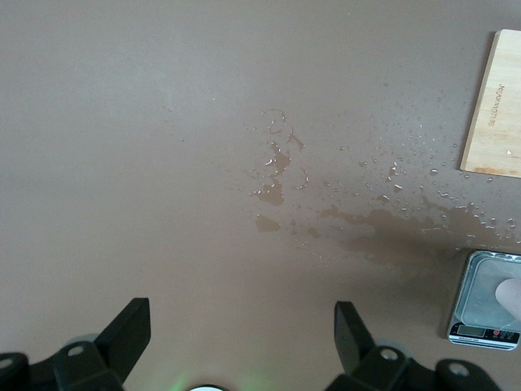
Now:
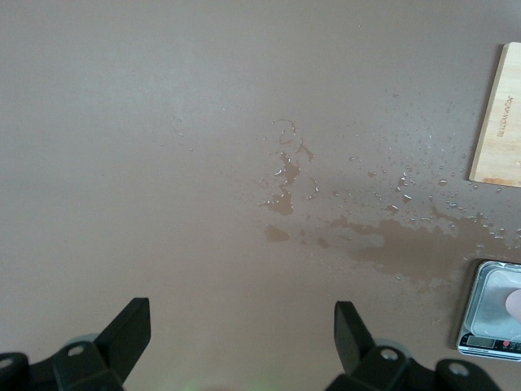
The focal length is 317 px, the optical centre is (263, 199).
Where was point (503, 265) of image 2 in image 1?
[494, 254]
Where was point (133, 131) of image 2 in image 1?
[123, 121]
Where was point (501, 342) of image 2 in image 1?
[492, 331]
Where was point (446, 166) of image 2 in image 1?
[437, 156]
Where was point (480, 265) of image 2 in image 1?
[471, 255]
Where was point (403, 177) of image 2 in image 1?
[394, 166]
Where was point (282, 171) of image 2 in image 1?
[272, 161]
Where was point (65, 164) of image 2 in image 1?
[56, 155]
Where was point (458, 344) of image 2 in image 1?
[449, 333]
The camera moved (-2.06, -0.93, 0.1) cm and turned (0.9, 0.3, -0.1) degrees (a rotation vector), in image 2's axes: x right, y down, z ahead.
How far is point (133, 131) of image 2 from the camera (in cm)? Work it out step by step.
In image 1: (123, 121)
Lens distortion: small
With the camera's turn undone = (123, 121) rotated by (-0.9, -0.3, 0.1) degrees = (122, 126)
Shift in x = 122 − 133 = -11 px
Pixels from centre = 122 − 263 = -141 px
Depth = (focal length × move right − pixels from centre × move ahead) / shift = (317 × (-2.06) − (-141) × 0.1) / (-11) = (-653.02 − (-14.1)) / (-11) = -638.92 / (-11) = 58.1 cm
